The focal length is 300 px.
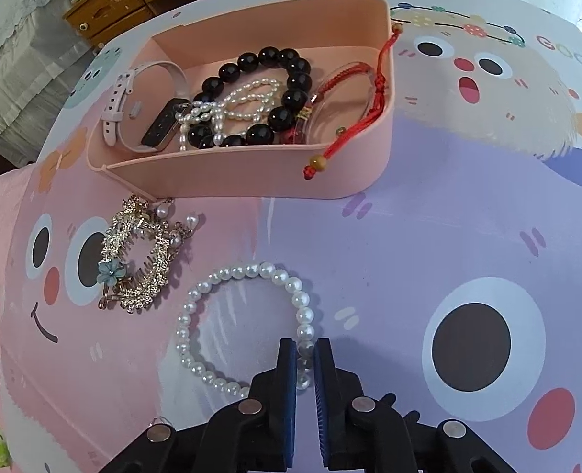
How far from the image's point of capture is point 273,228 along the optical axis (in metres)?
0.150

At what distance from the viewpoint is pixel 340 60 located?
17.4 cm

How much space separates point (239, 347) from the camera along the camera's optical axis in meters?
0.135

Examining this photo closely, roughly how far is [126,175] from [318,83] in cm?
12.8

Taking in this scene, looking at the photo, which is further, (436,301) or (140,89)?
(140,89)

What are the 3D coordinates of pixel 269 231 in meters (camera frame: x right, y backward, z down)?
(-0.011, -0.150, -0.002)

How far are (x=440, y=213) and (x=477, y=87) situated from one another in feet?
0.332

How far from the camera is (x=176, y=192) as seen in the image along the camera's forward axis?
0.534 ft

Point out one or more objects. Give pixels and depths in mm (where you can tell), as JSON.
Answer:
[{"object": "white pearl bracelet", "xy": [213, 284]}, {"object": "black bead bracelet", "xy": [289, 87]}, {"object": "pink organizer box", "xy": [241, 174], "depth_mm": 132}]

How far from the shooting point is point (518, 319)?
10.3 centimetres

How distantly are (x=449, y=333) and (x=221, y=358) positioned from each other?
0.110 meters

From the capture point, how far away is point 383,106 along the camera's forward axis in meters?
0.103

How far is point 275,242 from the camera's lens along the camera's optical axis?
14.7 cm

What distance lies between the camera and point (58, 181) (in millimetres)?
240

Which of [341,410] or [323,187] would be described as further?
[323,187]

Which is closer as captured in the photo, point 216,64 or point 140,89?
point 140,89

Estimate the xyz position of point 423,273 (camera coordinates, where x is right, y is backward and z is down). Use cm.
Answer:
(6.0, -12.3, 1.6)

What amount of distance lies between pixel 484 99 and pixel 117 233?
254 mm
